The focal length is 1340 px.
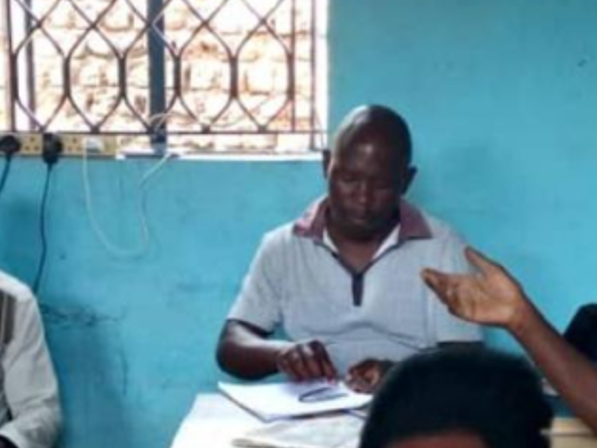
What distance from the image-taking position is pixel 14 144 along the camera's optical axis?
3.48 m

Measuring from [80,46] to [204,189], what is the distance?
1.67ft

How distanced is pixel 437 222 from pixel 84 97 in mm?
1040

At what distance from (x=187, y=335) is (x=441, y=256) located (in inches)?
31.3

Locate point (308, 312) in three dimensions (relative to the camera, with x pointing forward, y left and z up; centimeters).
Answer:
(312, -2, -21)

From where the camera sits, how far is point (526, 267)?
3521 millimetres

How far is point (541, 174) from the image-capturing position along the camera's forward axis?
138 inches

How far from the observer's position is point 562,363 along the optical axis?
236 cm

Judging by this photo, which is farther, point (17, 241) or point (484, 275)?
point (17, 241)

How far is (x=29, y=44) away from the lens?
3.59 m

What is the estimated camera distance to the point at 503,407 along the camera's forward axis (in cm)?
148

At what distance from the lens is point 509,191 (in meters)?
3.50

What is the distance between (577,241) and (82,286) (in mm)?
1308

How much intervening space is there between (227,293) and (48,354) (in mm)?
541

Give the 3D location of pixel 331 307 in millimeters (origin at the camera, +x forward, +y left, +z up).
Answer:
(3122, -77, -194)

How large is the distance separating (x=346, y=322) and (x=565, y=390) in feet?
2.80

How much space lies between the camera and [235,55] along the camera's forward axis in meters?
3.57

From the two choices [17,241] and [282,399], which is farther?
[17,241]

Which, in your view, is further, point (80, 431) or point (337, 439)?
point (80, 431)

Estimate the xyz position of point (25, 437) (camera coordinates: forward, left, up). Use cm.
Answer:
(300, 61, -48)

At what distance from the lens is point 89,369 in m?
3.57
